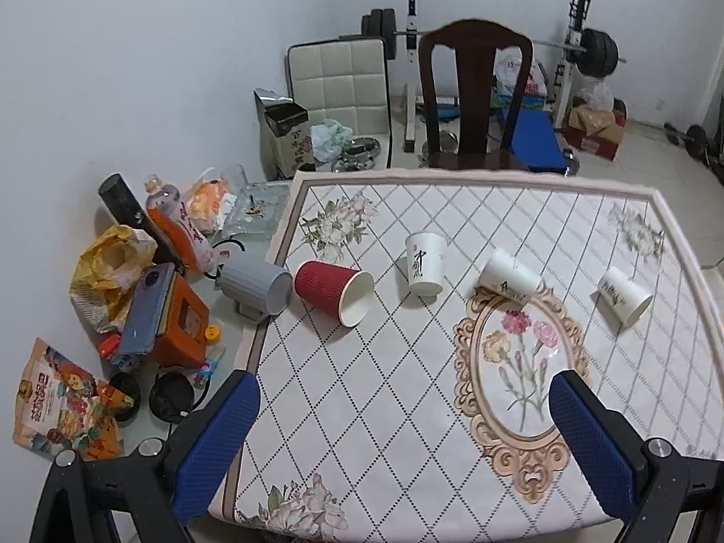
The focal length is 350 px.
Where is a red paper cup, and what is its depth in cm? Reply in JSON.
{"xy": [343, 292], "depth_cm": 48.3}
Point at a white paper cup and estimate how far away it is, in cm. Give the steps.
Position in the image: (426, 249)
Opposite edges: (426, 232), (426, 296)
Size in the image = 296 − 232 = 64 px
True size ≈ 10.2 cm
Distance = focal length × true size / size in the image = 350 × 10.2 / 64 = 55.8 cm
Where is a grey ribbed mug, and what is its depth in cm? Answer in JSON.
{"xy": [254, 282], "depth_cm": 50.6}
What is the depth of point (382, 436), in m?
0.438
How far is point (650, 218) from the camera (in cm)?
66.8
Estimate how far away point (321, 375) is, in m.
0.493
